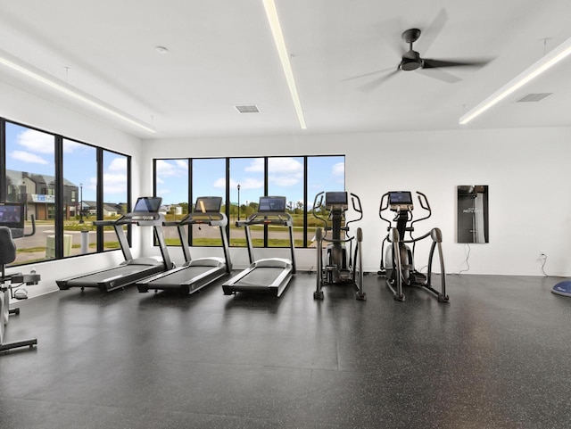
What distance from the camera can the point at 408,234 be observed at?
270 inches

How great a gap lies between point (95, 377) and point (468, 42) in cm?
489

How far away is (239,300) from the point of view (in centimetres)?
473

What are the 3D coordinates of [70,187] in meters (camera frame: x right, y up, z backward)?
(-4.26, 0.53, -5.92)

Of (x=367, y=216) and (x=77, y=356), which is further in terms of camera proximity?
(x=367, y=216)

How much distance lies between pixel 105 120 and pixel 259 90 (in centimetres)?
382

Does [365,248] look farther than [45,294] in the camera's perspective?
Yes

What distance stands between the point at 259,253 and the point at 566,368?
5.76m

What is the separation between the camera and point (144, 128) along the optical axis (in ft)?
20.9

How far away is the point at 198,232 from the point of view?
8.43m

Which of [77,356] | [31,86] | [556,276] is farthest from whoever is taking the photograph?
[556,276]

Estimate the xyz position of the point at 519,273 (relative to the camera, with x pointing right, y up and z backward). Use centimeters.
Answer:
(517, -130, -661)

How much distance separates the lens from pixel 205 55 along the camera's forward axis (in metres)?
3.64

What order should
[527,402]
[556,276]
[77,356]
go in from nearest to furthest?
[527,402], [77,356], [556,276]

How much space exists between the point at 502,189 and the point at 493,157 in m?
0.75

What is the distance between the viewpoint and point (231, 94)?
15.9 ft

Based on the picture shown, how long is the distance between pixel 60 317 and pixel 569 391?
17.5ft

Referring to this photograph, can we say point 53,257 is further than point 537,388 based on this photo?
Yes

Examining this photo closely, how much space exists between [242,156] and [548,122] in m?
6.68

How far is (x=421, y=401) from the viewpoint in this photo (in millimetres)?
2146

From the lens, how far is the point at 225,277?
6531 millimetres

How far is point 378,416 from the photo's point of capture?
1984 millimetres

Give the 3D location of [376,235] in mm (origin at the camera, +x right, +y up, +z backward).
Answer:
(2156, -484, -7059)
